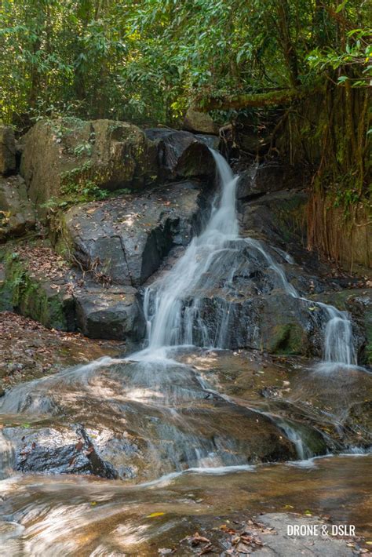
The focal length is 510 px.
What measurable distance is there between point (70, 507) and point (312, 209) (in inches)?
372

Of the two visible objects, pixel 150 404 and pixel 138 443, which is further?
pixel 150 404

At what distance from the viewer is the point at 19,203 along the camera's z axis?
1159 cm

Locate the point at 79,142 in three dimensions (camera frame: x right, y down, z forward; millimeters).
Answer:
(-2344, -3001, 11164)

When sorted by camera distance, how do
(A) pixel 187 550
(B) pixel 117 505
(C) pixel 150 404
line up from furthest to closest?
(C) pixel 150 404 → (B) pixel 117 505 → (A) pixel 187 550

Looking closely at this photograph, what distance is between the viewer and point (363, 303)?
8602 millimetres

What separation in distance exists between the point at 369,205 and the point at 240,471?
7600 mm

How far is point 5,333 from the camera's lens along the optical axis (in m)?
8.48

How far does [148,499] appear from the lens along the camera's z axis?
377cm

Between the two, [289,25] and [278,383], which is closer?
[278,383]

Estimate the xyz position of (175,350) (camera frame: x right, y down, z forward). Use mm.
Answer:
(-180, 1220, 8602)

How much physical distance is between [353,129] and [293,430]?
7421 mm

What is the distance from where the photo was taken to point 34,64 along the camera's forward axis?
489 inches

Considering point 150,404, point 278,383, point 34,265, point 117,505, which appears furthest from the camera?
point 34,265

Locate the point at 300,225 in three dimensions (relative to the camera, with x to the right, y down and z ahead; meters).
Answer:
(2.71, -1.25, 11.93)

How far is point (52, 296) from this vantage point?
9.21 meters

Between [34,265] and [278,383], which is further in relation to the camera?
[34,265]

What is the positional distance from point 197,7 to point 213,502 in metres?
8.72

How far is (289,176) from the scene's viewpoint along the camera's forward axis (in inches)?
505

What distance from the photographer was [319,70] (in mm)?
10250

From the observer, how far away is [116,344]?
880 centimetres

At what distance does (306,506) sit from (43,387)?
4.02 m

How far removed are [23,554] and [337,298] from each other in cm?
698
